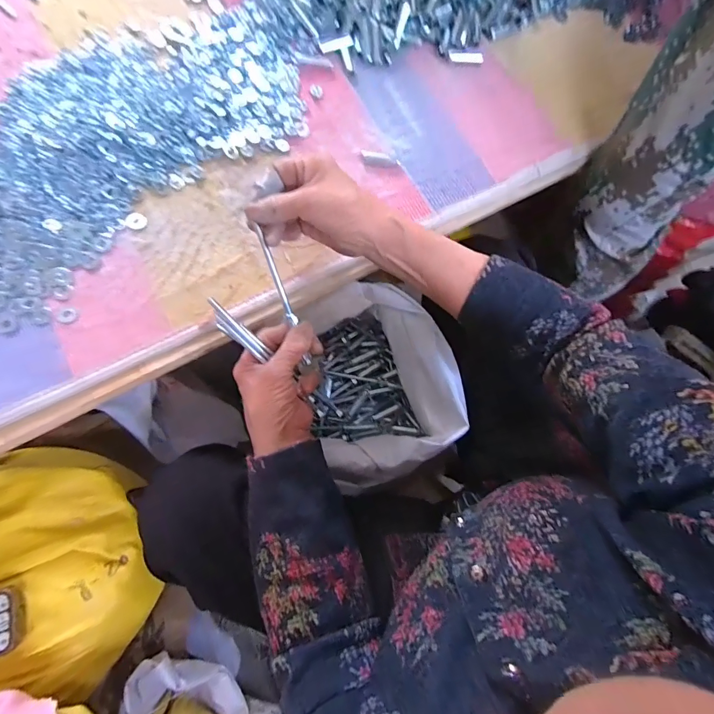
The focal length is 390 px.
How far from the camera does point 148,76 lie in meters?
0.46

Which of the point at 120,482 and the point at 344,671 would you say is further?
the point at 120,482

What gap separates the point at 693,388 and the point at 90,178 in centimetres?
56.4

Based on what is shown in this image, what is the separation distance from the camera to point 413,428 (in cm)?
58.5

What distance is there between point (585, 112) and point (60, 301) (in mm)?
638

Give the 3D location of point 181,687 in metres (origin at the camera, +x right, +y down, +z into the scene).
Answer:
(-0.208, 0.392, 0.466)

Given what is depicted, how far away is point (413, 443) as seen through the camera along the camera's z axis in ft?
1.64

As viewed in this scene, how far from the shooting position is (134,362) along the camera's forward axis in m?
0.39

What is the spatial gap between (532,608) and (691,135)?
47.6cm

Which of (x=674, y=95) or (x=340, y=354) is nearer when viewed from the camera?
(x=674, y=95)

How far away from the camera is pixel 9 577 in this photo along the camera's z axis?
39.0cm

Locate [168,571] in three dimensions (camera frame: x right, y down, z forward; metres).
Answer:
(-0.181, 0.206, 0.378)

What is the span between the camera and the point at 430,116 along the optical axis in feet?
1.55

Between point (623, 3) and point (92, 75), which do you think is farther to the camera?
point (623, 3)

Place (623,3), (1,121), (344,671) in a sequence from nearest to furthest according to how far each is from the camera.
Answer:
(344,671)
(1,121)
(623,3)

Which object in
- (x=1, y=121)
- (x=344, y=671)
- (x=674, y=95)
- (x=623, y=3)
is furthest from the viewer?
(x=623, y=3)

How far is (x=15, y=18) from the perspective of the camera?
1.650 feet

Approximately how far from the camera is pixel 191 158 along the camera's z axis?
44.6 cm

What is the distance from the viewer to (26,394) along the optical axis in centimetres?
37.2

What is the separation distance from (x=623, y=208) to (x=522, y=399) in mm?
252

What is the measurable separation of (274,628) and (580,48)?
2.471 ft

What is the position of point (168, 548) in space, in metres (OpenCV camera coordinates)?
(-0.183, 0.186, 0.381)

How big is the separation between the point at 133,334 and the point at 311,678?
345 mm
